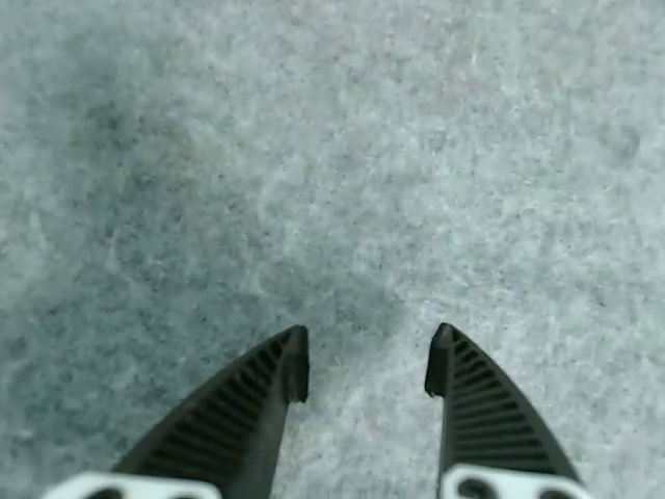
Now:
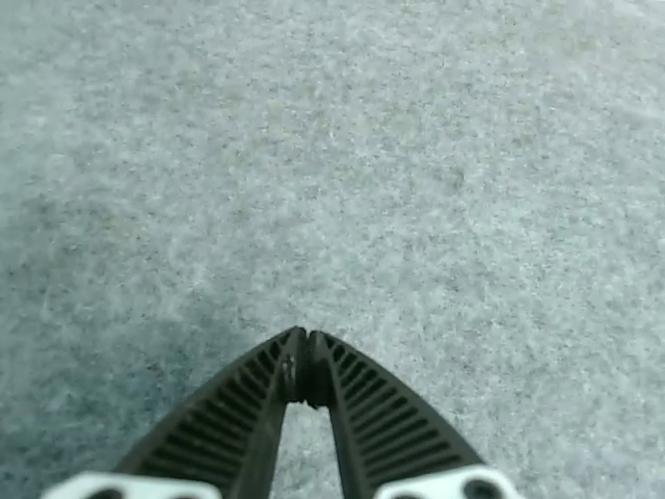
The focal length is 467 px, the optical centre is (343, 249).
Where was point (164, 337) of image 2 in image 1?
[246, 317]
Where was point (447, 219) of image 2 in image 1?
[606, 202]
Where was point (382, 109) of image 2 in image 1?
[545, 26]
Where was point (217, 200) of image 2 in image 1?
[320, 136]
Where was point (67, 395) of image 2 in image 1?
[133, 373]
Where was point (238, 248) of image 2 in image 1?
[340, 208]
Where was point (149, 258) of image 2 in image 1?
[232, 206]
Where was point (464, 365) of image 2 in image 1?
[595, 404]
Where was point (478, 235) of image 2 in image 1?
[642, 230]
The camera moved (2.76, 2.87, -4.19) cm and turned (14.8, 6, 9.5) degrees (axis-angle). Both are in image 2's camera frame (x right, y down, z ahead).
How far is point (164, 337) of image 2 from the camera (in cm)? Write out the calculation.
In image 1: (246, 317)
Lens distortion: small
Corrected for the turn = (246, 317) rotated by (-14.8, -6, -9.5) degrees = (208, 473)
Disparity in y = 473 - 337 = 136 px
Pixels from centre = 473 - 249 = 224 px
Depth = (focal length * move down - pixels from centre * move ahead) / disparity = (467 * 2.87 - 224 * (-4.19)) / 136 = (1340.29 - (-938.56)) / 136 = 2278.85 / 136 = 16.8 cm
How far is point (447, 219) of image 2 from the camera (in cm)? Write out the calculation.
In image 1: (606, 202)
Lens distortion: small
Corrected for the turn = (606, 202) rotated by (-14.8, -6, -9.5) degrees = (543, 285)
Disparity in x = 543 - 447 = 96 px
Pixels from centre = 543 - 343 = 200 px
Depth = (focal length * move right - pixels from centre * move ahead) / disparity = (467 * 2.76 - 200 * (-4.19)) / 96 = (1288.92 - (-838)) / 96 = 2126.92 / 96 = 22.2 cm
